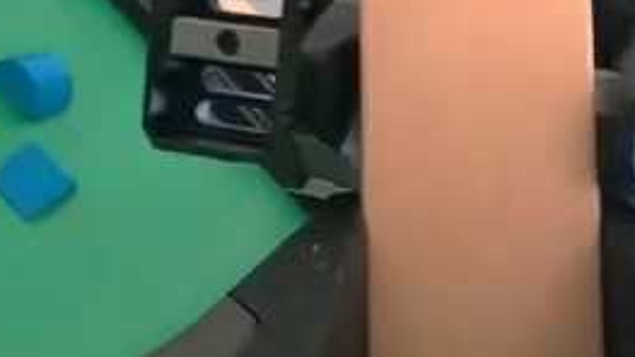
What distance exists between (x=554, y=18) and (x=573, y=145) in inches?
0.64

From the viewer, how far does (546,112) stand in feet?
0.313

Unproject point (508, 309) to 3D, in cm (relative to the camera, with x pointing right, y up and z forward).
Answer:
(2.3, -1.6, 9.5)

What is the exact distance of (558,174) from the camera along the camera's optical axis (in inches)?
3.73

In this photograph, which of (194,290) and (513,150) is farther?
(194,290)

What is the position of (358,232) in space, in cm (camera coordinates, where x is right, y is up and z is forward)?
(0.5, -0.6, 9.5)

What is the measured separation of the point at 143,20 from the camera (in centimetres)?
56.9

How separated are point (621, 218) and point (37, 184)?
0.355m

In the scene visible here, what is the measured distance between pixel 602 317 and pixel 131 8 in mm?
525

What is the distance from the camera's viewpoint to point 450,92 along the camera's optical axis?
9.8cm

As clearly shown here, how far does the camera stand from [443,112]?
0.098 metres

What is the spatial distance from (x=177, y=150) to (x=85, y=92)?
0.308 m

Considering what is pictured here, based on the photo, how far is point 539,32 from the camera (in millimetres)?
96

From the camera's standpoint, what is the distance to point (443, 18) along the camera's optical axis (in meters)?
0.098

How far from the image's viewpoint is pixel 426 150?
3.88 inches

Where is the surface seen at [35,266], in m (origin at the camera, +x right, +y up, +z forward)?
(-0.129, -0.040, 0.381)

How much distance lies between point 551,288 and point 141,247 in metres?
0.362

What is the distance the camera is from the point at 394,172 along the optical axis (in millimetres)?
99

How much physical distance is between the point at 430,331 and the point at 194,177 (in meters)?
0.417

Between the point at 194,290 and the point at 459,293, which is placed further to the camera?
the point at 194,290
